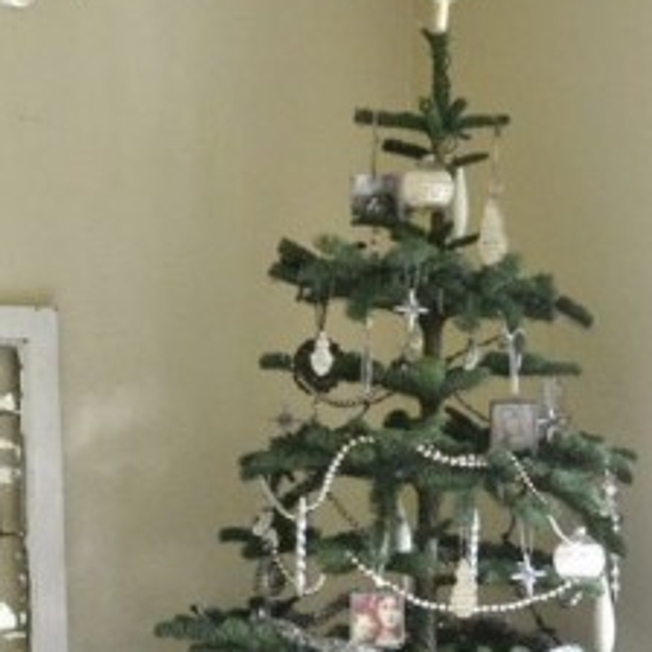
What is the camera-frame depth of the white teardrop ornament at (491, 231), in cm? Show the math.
Opposite edges: (493, 196), (493, 266)
True size parallel to the image plane ≈ 10.1 cm
Size in pixels = 266 - 196 = 70 px
Focal length ≈ 2910 px
Distance from the camera = focal length · true size / size in pixels = 2910 · 10.1 / 70 = 419.9 cm
